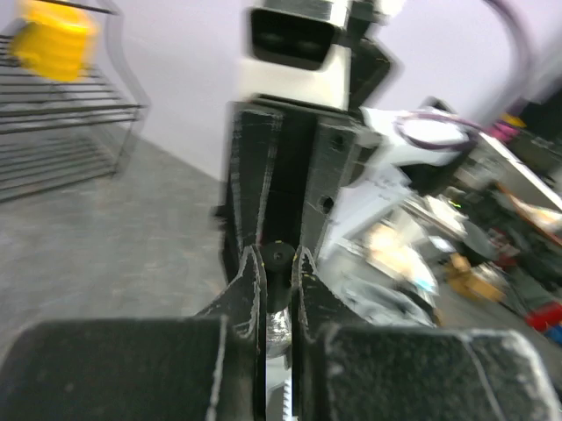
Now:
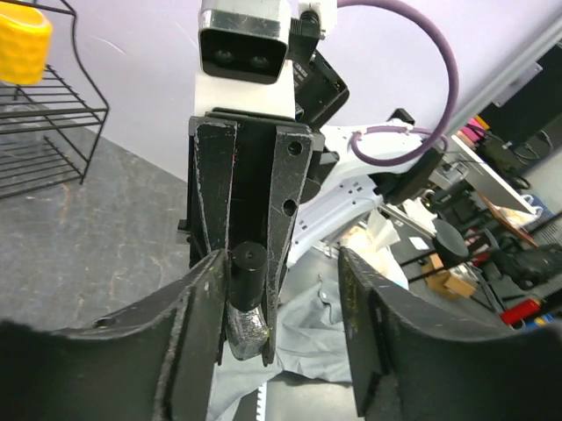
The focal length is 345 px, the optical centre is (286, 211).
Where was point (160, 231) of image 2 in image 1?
[188, 225]
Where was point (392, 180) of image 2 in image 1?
[424, 172]
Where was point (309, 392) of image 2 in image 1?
hidden
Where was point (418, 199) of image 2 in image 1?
[440, 196]
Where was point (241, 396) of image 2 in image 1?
[272, 387]
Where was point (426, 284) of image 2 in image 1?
[446, 284]
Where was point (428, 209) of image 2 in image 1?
[451, 206]
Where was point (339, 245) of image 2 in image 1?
[361, 241]
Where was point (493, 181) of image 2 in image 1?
[522, 178]
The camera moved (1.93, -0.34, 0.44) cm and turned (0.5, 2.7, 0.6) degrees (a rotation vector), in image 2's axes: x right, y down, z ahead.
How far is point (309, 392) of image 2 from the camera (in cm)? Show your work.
Same point in image 1: hidden, so can't triangulate
Depth by eye ≈ 60.4 cm
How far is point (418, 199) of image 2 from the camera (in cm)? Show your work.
Same point in image 1: (440, 196)
Lens distortion: small
Corrected for the turn = (440, 196) rotated by (-0.5, -2.7, -0.6) degrees = (421, 198)
Disparity in x = 421 - 418 = 3 px, too small to triangulate
Depth by eye ≈ 152.5 cm
